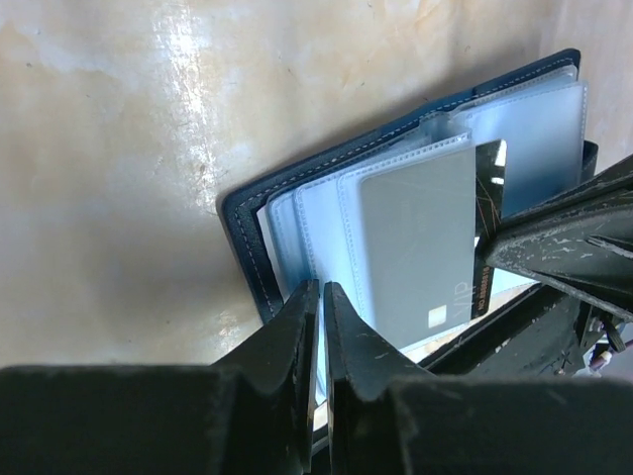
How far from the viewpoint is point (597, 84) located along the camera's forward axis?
251mm

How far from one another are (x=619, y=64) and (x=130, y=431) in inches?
12.70

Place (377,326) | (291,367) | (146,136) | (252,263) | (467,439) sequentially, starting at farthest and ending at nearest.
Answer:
(377,326) > (252,263) > (146,136) > (291,367) > (467,439)

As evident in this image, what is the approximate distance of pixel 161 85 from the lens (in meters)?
0.104

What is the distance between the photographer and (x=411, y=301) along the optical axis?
169mm

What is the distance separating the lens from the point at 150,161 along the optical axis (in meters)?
0.108

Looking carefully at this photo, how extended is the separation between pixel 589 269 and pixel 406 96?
0.096m

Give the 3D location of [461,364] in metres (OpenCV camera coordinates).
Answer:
(0.090, 0.079, 0.271)

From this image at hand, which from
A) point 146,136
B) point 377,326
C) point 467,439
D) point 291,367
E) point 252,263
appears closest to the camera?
point 467,439

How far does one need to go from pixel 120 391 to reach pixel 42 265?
8.5 centimetres

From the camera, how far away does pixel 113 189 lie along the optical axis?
105 mm

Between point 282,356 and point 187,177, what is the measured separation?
5.8cm

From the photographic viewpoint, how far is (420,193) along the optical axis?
5.78 inches

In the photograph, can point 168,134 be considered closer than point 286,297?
Yes

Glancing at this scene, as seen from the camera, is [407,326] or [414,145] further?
[407,326]

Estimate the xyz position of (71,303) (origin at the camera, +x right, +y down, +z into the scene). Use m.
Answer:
(-0.061, 0.016, 0.108)

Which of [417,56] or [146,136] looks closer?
[146,136]

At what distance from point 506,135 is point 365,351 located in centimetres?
10.8

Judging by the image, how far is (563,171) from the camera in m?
0.176

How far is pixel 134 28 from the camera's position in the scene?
9.6 cm

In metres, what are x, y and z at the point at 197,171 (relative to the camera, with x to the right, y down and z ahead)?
(-0.032, -0.018, 0.117)

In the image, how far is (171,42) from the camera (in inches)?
4.02
